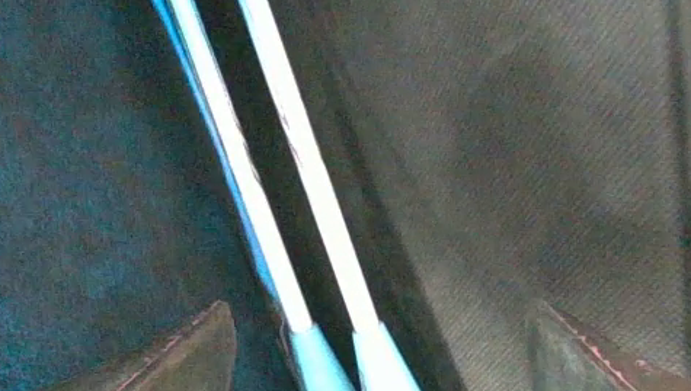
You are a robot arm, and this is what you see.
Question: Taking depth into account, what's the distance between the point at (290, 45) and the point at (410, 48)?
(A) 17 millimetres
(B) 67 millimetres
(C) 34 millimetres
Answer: C

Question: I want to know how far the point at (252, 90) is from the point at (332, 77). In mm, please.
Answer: 23 millimetres.

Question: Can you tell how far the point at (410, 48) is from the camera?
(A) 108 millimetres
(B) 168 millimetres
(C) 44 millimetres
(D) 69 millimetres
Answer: B

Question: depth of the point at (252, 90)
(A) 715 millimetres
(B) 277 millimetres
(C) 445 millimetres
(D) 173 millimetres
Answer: D

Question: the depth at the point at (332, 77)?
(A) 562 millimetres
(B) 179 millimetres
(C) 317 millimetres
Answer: B

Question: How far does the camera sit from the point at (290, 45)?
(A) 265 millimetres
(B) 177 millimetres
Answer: B

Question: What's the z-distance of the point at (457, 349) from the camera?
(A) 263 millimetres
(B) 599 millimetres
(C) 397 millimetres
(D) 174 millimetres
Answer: D

